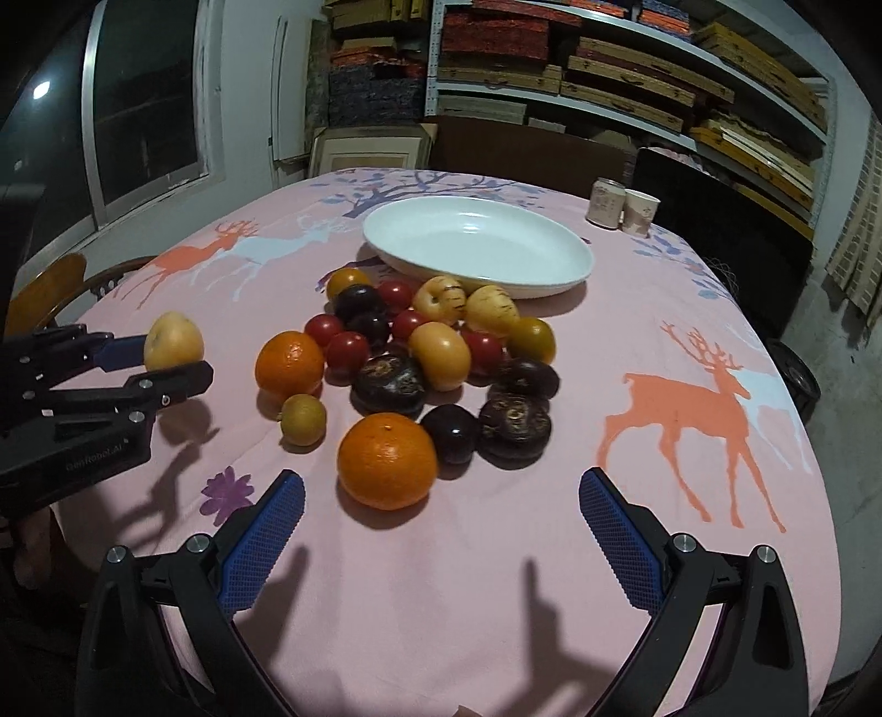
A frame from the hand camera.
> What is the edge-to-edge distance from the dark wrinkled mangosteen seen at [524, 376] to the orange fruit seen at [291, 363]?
4 inches
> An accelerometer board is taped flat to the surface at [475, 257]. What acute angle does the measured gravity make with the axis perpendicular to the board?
1 deg
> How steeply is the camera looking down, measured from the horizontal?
42 deg
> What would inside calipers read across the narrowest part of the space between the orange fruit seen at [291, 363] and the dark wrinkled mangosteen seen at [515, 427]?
4 inches
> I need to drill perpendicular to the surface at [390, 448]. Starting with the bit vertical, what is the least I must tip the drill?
10 deg
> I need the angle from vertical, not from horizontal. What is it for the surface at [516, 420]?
80 deg
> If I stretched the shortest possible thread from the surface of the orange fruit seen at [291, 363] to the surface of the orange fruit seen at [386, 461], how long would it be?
2 inches
